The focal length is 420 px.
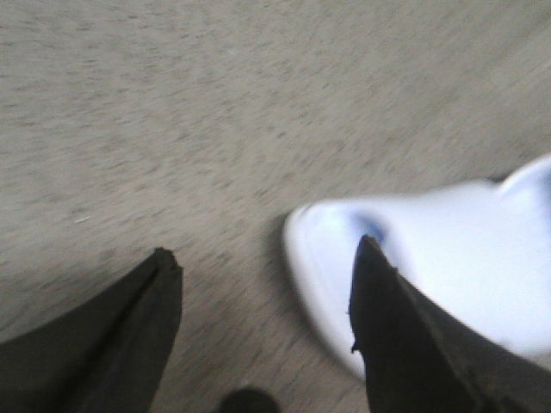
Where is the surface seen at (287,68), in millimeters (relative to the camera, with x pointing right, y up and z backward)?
(8, 85, -302)

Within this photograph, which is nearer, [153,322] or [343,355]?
[153,322]

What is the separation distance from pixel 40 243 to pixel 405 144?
245 mm

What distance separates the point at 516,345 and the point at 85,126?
9.61 inches

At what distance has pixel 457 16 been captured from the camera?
45.2cm

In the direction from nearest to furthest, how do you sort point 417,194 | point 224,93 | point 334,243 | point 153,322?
point 153,322 → point 334,243 → point 224,93 → point 417,194

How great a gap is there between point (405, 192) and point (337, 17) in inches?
6.48

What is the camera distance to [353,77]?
32.9cm

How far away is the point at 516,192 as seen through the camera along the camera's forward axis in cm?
26.9

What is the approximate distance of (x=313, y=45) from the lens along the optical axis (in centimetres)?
32.8

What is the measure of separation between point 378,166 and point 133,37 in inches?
7.05

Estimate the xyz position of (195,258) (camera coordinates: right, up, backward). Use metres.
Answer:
(-0.040, -0.035, -0.209)

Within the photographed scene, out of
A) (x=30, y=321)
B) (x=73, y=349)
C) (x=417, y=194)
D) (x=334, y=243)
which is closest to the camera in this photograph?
(x=73, y=349)

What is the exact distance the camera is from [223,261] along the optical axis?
215mm

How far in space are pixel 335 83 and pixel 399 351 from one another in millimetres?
252

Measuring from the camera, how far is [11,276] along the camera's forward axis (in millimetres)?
174

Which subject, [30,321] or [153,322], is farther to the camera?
[30,321]

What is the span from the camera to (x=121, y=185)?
0.692 ft

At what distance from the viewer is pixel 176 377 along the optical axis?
0.598 feet

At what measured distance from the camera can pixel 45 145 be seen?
0.205 metres

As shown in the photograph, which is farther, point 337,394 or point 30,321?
point 337,394

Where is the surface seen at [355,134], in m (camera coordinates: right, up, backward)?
(0.056, 0.037, -0.299)

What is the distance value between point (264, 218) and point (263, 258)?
0.023 metres
